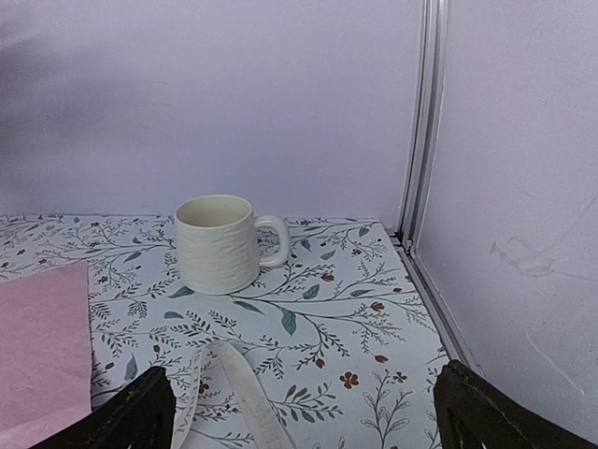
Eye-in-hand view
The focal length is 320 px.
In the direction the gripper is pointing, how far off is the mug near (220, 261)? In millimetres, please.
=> 214
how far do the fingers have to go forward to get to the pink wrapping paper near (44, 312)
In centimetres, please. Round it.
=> 15
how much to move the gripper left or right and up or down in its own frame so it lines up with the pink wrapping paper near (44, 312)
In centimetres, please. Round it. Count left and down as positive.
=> (30, 13)
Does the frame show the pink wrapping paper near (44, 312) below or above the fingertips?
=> above
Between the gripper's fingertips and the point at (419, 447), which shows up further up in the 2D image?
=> the gripper's fingertips
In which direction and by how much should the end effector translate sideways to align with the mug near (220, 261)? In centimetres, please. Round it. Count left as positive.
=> 8
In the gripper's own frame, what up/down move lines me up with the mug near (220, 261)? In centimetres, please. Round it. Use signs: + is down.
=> 9
